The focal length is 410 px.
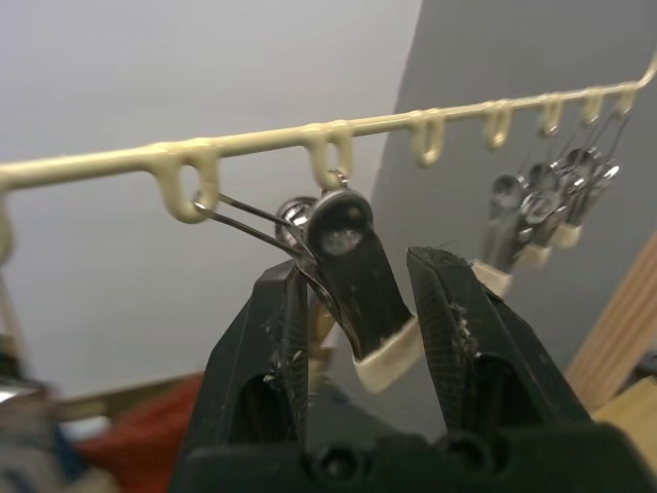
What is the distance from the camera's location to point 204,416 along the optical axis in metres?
0.061

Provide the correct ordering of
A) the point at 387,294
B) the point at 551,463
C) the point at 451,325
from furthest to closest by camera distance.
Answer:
1. the point at 387,294
2. the point at 451,325
3. the point at 551,463

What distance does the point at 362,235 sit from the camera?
98mm

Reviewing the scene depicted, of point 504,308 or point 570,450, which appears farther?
point 504,308

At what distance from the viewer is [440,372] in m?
0.076

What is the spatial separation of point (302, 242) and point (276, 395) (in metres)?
0.040

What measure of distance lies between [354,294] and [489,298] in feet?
0.107

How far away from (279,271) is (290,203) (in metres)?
0.023

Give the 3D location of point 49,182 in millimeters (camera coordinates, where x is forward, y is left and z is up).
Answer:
(78, 54, 12)

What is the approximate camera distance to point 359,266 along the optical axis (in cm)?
9.8

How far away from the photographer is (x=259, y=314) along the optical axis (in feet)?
0.255

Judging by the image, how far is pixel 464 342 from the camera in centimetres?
6.9

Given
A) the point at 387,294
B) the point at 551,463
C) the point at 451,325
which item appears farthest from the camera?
the point at 387,294

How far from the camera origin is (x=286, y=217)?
0.341ft

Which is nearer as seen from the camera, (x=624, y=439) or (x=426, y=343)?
(x=624, y=439)

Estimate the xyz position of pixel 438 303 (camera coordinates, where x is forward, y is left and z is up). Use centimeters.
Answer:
(7.8, -2.1, -1.2)

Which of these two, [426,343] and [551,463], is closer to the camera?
[551,463]

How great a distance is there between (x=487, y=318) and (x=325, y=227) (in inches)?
1.58

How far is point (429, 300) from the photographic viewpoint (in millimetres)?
83

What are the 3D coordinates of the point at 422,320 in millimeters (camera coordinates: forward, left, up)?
(87, -20, -17)

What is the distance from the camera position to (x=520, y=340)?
70mm

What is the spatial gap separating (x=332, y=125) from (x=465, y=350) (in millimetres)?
59
